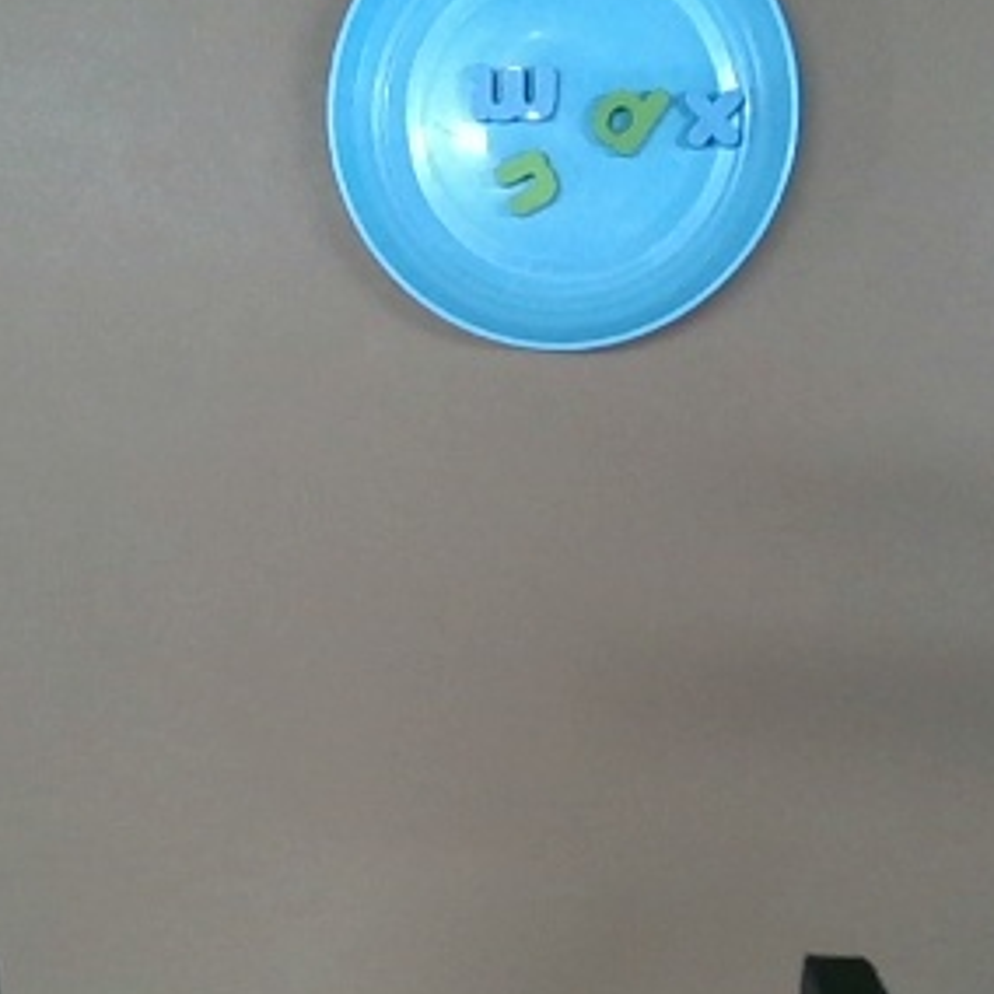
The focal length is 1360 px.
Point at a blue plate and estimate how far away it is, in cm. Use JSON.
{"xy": [561, 110], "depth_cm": 58.9}
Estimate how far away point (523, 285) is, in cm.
59.9
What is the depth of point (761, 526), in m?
0.62
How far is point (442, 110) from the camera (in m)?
0.59
